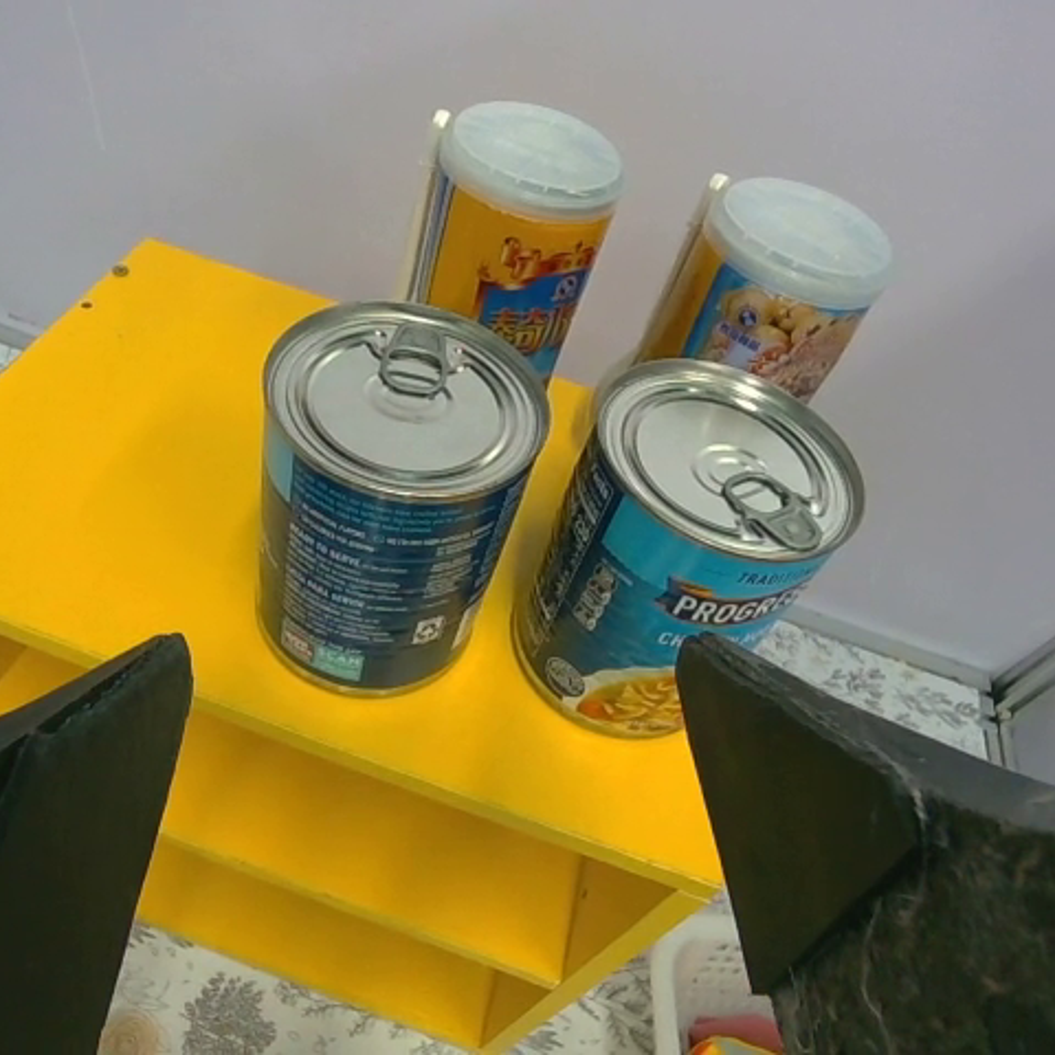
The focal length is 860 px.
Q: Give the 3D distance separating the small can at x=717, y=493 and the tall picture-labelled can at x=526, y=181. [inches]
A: Approx. 4.7 in
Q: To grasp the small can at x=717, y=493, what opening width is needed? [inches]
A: Approx. 3.1 in
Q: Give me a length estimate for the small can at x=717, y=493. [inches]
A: Approx. 5.3 in
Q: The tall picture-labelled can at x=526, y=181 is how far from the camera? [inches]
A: Approx. 11.2 in
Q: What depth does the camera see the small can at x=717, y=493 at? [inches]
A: Approx. 10.2 in
